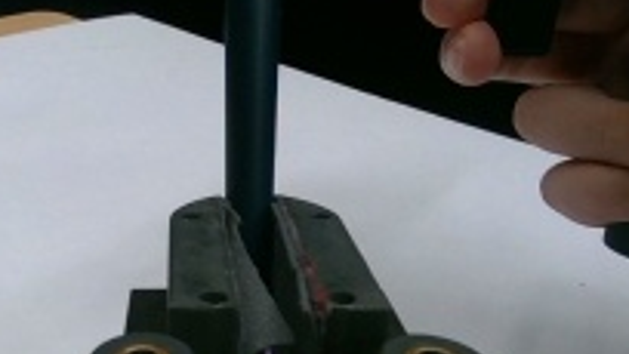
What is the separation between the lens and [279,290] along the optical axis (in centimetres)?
9.8

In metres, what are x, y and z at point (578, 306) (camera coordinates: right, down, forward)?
(0.113, 0.058, 0.317)

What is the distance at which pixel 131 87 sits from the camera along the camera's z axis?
435mm

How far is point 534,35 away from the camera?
21.0 cm

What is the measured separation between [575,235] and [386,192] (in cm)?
9.7

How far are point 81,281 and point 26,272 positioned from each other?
0.073ft

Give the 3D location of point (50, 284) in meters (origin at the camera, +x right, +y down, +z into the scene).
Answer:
(-0.101, 0.041, 0.240)

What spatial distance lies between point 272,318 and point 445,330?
20.4cm

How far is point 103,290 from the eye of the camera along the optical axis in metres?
0.245

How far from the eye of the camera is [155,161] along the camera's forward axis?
1.151 feet

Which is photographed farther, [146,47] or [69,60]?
[146,47]

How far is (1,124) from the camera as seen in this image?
0.348 metres

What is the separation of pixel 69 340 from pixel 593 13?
19.1 centimetres

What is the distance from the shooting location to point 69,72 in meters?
0.438

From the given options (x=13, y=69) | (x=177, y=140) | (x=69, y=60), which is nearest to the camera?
(x=177, y=140)

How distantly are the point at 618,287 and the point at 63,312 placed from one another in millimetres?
254

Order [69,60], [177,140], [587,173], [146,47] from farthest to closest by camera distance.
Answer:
[146,47] > [69,60] > [177,140] > [587,173]

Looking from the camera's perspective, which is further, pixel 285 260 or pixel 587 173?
pixel 587 173

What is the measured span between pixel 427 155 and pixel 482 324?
0.171m

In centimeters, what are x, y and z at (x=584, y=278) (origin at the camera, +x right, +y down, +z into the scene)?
(12.3, 4.9, 34.1)

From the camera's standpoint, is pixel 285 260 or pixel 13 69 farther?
pixel 13 69

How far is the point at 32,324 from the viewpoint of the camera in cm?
21.9

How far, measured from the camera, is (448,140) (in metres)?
0.470
